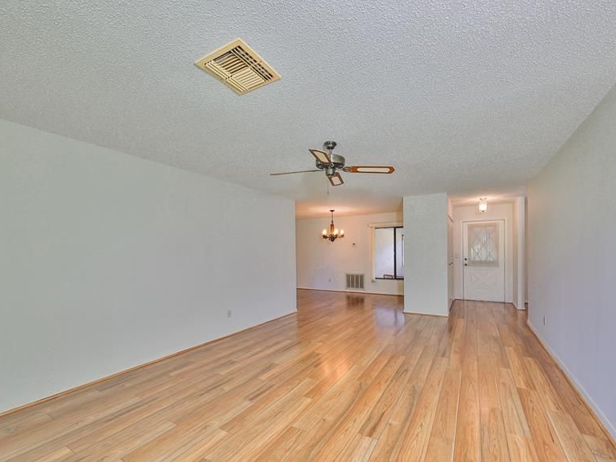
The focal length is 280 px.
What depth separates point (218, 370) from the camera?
3.05 metres

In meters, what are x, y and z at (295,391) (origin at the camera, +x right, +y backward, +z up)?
(-0.10, -2.51, -1.46)

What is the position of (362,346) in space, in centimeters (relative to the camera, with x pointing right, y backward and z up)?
(75, -364, -154)

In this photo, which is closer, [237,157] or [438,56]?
[438,56]

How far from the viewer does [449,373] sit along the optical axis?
2736 millimetres

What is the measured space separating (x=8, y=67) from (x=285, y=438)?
290 centimetres

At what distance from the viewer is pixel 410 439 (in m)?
1.82

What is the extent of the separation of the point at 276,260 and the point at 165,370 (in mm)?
2676

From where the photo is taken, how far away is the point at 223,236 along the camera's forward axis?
4363 mm

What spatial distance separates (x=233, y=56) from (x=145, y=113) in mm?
1114

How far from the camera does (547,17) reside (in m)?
1.24

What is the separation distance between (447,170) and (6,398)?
5.01 meters

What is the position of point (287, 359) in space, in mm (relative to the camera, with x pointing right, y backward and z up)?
(-225, -3262, -1519)

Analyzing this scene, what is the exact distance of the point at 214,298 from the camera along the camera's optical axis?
4165 millimetres

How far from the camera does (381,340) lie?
12.6 ft

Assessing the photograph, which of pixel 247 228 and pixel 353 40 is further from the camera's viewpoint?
pixel 247 228

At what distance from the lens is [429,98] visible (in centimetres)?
195

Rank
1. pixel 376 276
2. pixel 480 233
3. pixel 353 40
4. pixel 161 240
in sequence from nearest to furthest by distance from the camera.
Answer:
1. pixel 353 40
2. pixel 161 240
3. pixel 480 233
4. pixel 376 276

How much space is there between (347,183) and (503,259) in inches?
173

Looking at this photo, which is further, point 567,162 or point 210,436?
point 567,162

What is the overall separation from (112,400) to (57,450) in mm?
618

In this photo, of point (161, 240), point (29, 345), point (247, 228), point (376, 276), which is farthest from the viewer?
point (376, 276)

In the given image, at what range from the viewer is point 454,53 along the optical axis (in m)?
1.49
